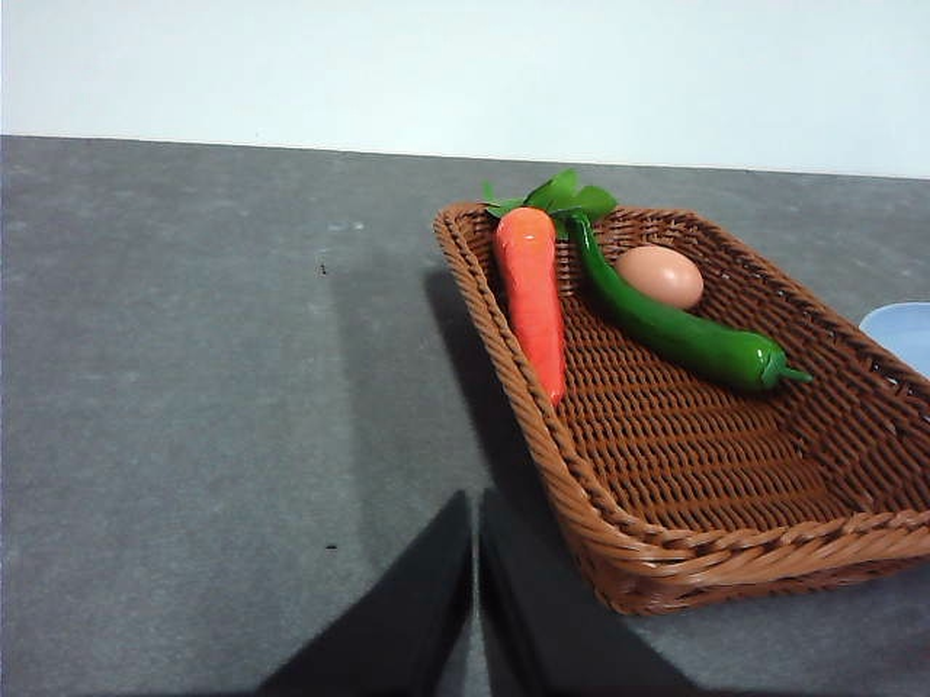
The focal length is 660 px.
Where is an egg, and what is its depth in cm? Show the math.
Location: (663, 275)
Endpoints: (622, 253), (700, 292)
Apparent span = √((700 - 622)² + (292 - 253)²) = 87 px
True span ≈ 5.6 cm
Depth = focal length × true span / apparent span = 660 × 5.6 / 87 = 42.5 cm
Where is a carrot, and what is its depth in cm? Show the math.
Location: (525, 238)
Endpoints: (509, 307), (559, 304)
Apparent span = √((559 - 509)² + (307 - 304)²) = 50 px
True span ≈ 2.9 cm
Depth = focal length × true span / apparent span = 660 × 2.9 / 50 = 38.3 cm
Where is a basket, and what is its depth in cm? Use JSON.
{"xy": [695, 492], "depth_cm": 29.9}
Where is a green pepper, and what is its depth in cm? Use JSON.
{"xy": [741, 359], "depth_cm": 34.9}
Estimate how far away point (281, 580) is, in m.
0.247
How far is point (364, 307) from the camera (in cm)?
42.8
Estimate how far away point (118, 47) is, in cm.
60.4
